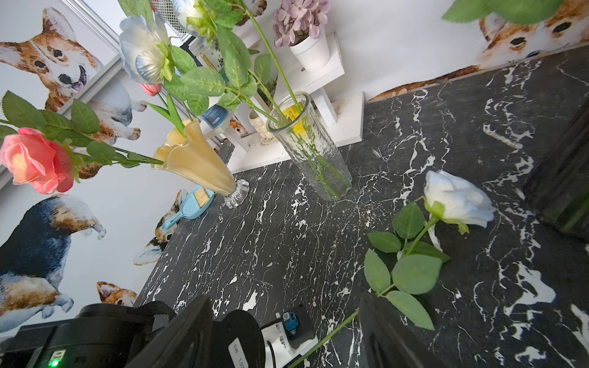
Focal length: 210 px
The horizontal and vertical correction to target the purple potted plant is 0.9 inches to the right and 6.6 inches up.
From the hand's current position, the pink rose @ (48, 164) is to the left.
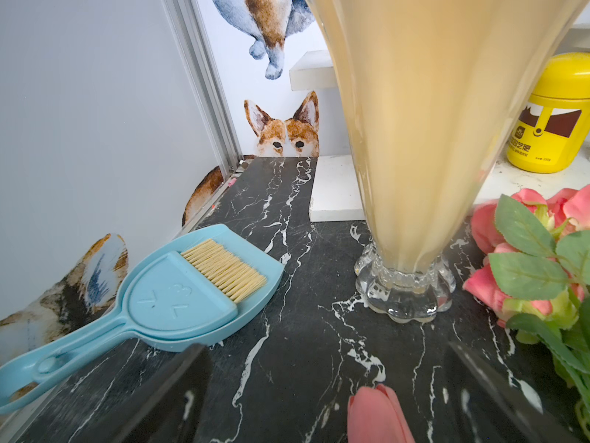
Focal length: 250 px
The horizontal and vertical correction to target the pink bloom @ (377, 423) is 1.0 inches to the right and 2.6 inches down.
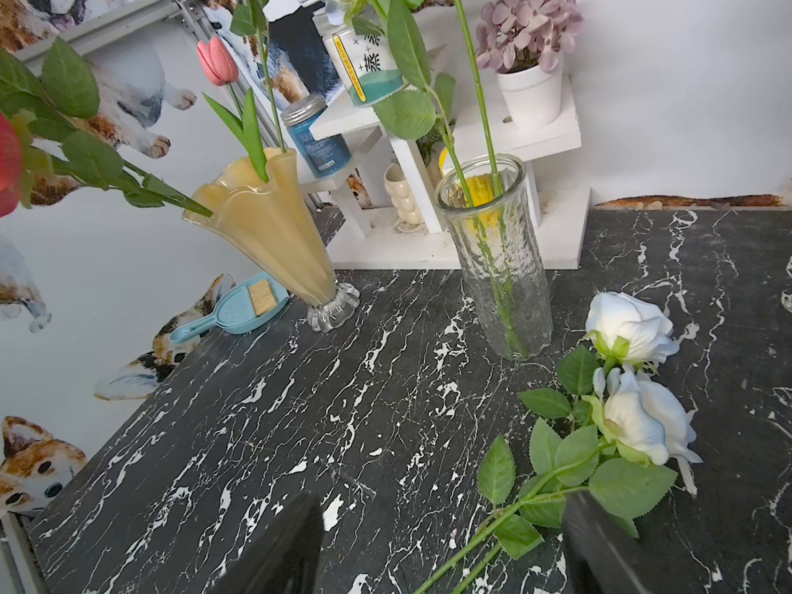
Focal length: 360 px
The horizontal and vertical correction to target the purple potted plant is 3.0 inches to the right and 6.0 inches up.
